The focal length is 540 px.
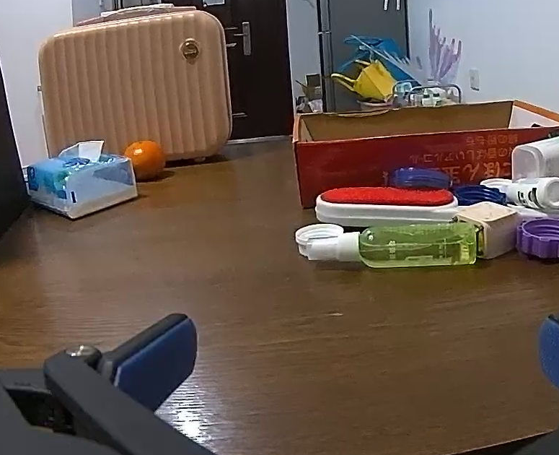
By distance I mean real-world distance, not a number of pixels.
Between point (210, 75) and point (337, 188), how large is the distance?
0.38 metres

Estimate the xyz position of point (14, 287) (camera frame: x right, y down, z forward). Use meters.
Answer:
(-0.241, 0.056, 0.443)

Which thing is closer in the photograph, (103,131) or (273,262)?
(273,262)

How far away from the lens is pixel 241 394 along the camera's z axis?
281 millimetres

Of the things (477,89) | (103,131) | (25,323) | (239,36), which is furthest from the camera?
(239,36)

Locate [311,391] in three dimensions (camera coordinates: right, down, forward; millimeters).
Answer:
(15, 86, 276)

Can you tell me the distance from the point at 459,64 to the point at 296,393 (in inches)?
91.76

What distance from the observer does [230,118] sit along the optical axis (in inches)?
33.26

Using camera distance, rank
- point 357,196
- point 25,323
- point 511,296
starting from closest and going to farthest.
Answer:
point 511,296 → point 25,323 → point 357,196

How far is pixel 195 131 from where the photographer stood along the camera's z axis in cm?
82.0

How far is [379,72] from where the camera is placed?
9.524ft

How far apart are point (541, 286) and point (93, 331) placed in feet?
1.04

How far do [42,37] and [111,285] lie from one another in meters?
2.84

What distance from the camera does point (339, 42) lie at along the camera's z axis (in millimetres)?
3218

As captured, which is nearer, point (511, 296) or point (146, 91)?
point (511, 296)

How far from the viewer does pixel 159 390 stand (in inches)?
4.86

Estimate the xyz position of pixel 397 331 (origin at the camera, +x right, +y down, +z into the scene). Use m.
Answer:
(0.071, 0.065, 0.322)

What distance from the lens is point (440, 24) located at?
2505 mm

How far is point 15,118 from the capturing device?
113.26 inches

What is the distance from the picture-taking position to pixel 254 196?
636mm

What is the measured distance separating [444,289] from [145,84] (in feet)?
1.96

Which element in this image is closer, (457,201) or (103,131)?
(457,201)

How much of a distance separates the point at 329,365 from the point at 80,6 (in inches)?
123.15
